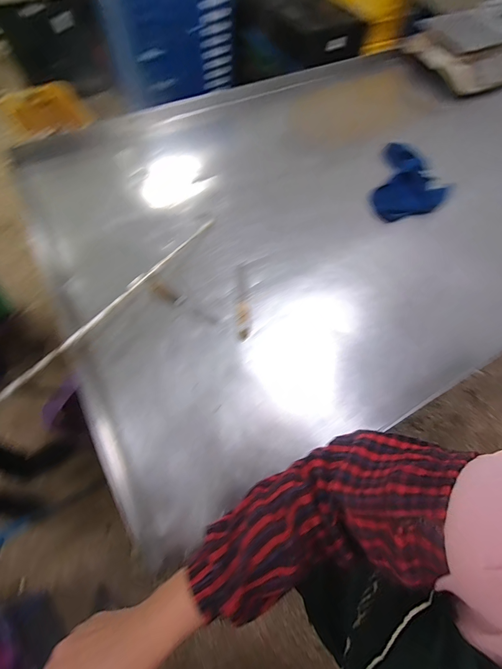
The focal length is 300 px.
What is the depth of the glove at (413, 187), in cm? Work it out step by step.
Opposite edges: (393, 142), (393, 222)
Actual size ≈ 23.4 cm
Apparent size = 222 - 142 = 80 px
Depth = focal length * actual size / apparent size = 300 * 23.4 / 80 = 87.8 cm
